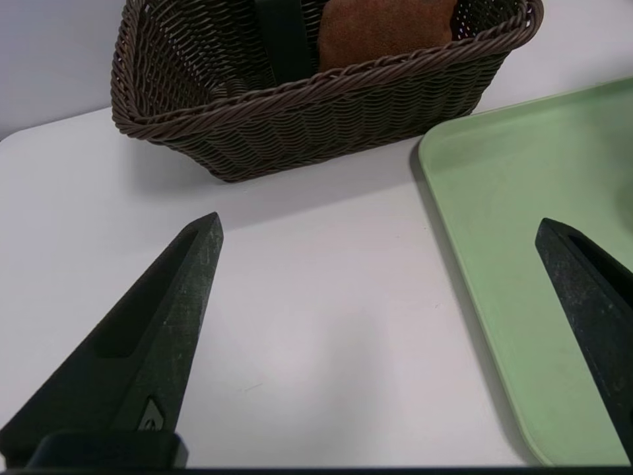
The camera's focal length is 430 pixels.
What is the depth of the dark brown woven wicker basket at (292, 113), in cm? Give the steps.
Real size ≈ 27.0 cm
Edges: (111, 90), (482, 90)
Size in pixels = 482 - 111 = 371 px
Depth = focal length × real size / size in pixels = 430 × 27.0 / 371 = 31.3 cm
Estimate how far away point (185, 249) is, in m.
0.099
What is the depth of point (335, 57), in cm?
35.8
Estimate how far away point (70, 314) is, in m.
0.323
